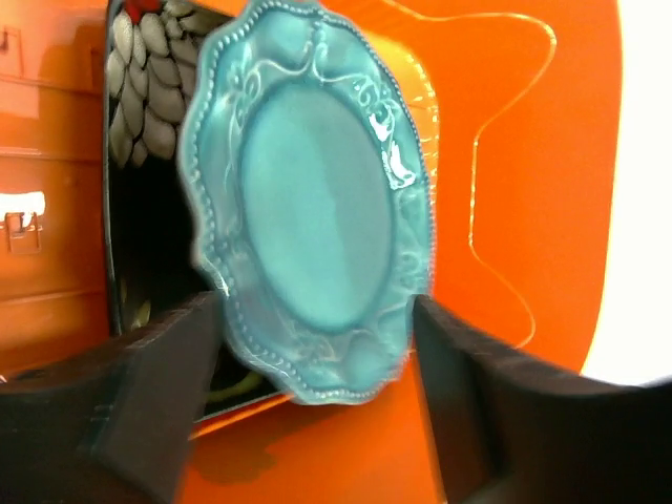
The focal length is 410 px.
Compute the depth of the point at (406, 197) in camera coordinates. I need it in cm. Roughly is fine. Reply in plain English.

About 29 cm from the camera.

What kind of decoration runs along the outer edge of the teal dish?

A raised beaded trim

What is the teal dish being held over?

It is being held over an orange plastic bin.

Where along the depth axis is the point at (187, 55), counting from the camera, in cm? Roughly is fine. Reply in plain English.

18 cm, roughly.

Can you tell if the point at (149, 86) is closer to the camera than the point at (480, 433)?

no

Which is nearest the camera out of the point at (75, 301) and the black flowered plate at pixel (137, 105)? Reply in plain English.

Should be the black flowered plate at pixel (137, 105).

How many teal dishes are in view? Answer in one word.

One

